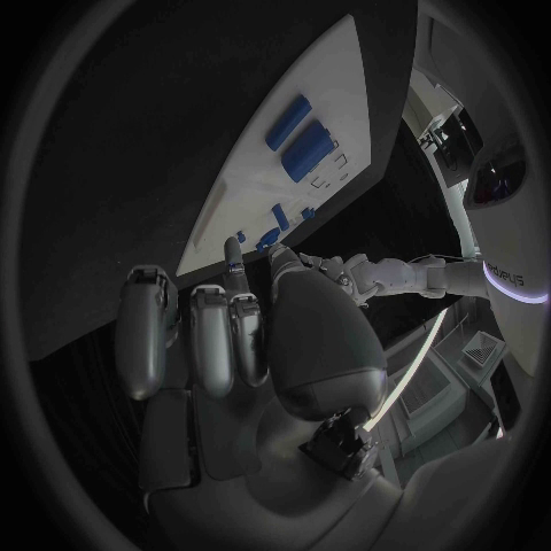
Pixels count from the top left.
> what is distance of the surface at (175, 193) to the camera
Approx. 13.1 cm.
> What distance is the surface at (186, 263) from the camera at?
Approx. 26.1 cm.
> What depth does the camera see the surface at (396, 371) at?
Approx. 231.7 cm.
